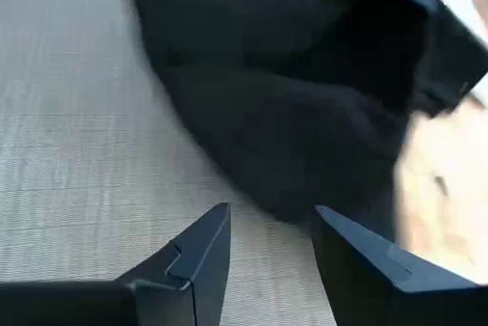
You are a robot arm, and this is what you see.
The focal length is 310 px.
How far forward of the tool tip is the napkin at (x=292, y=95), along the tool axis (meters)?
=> 0.137 m more.
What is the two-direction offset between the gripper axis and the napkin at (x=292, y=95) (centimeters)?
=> Shift 2.4 cm right and 2.2 cm up.
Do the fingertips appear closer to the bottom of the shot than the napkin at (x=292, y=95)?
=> Yes.
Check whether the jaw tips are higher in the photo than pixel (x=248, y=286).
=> Yes.
